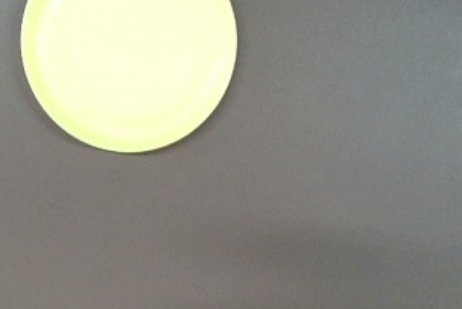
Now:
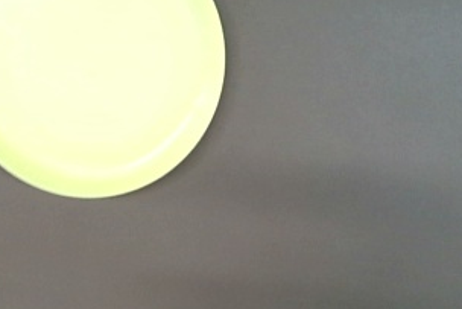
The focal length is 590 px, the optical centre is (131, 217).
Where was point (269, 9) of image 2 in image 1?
[269, 3]
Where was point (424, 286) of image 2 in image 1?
[397, 225]
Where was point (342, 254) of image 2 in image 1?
[331, 199]
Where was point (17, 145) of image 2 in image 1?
[71, 110]
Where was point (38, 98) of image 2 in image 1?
[89, 72]
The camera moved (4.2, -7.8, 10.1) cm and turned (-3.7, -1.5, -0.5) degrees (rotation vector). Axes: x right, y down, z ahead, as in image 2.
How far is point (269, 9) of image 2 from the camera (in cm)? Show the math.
Match in image 1: (269, 3)
Lens distortion: small
Without the rotation = (269, 3) rotated by (3.7, 1.5, 0.5) degrees = (291, -41)
Parallax in y = -41 - 9 = -50 px
Pixels from centre = -41 - 217 = -258 px
Depth = (focal length × move down - pixels from centre × move ahead) / parallax = (590 × (-7.8) - (-258) × 10.1) / (-50) = (-4602 - (-2605.8)) / (-50) = -1996.2 / (-50) = 39.9 cm
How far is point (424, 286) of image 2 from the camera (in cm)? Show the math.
Match in image 1: (397, 225)
Lens distortion: small
Without the rotation = (397, 225) rotated by (3.7, 1.5, 0.5) degrees = (416, 189)
Parallax in y = 189 - 286 = -97 px
Pixels from centre = 189 - 217 = -28 px
Depth = (focal length × move down - pixels from centre × move ahead) / parallax = (590 × (-7.8) - (-28) × 10.1) / (-97) = (-4602 - (-282.8)) / (-97) = -4319.2 / (-97) = 44.5 cm
